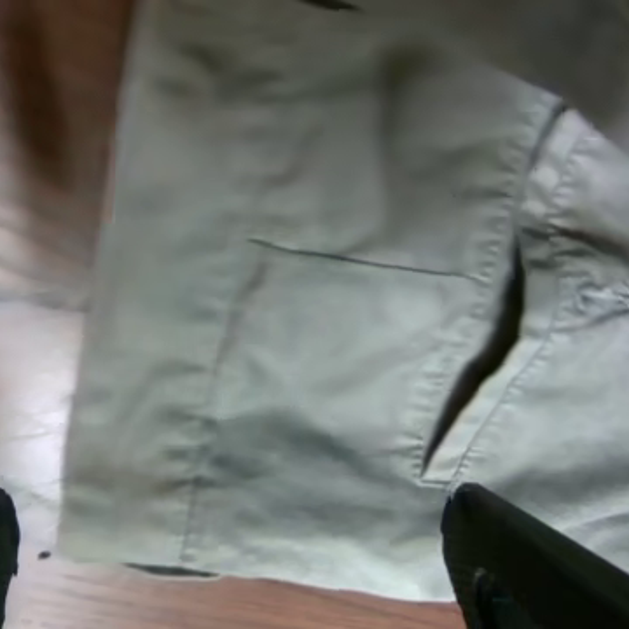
If you faced the camera, which of your ears, left or right, would be farther from the dark open pocket slit at [481, 378]?
=> Right.
From the camera's view, to sweep the dark open pocket slit at [481, 378] away from the gripper, do you sweep to the right?
=> Yes.
